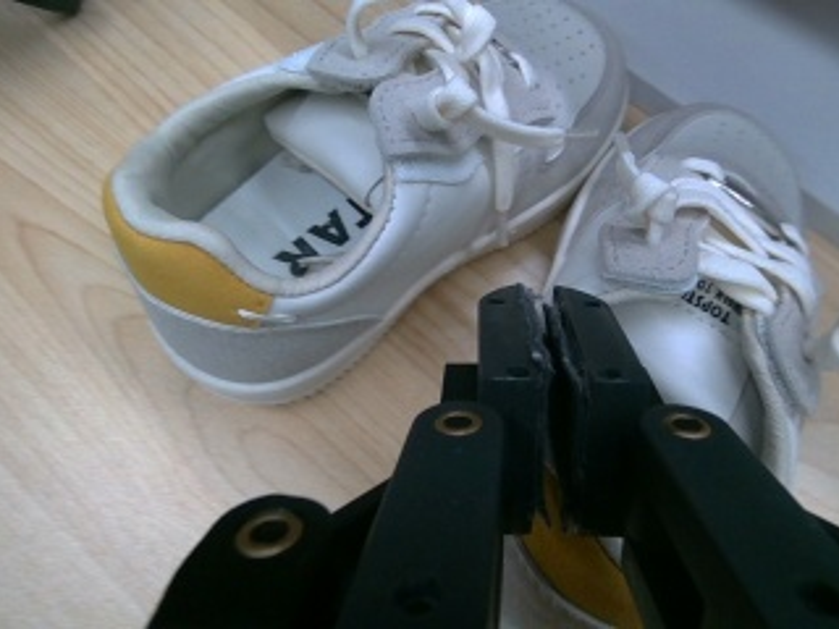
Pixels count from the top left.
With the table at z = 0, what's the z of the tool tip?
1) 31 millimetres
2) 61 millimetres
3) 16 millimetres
2)
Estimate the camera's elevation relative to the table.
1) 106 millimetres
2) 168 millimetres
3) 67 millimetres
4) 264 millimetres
2)
